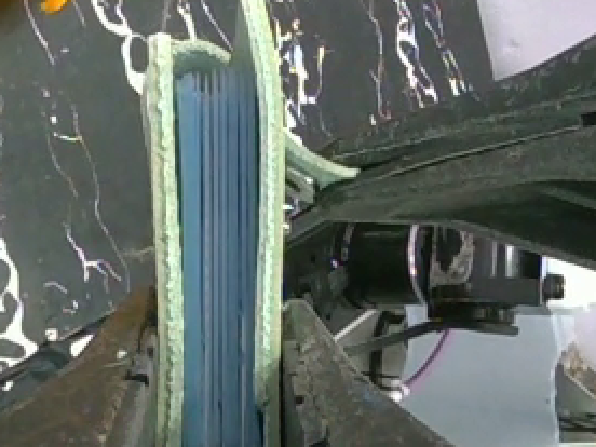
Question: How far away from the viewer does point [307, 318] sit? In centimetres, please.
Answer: 13.0 cm.

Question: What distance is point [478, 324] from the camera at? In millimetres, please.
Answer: 550 mm.

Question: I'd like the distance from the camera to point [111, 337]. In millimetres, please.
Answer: 119 mm.

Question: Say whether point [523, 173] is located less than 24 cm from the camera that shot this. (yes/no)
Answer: Yes.

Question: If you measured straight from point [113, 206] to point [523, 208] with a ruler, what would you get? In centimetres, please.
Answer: 33.2 cm.

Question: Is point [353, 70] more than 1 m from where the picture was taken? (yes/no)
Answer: No.

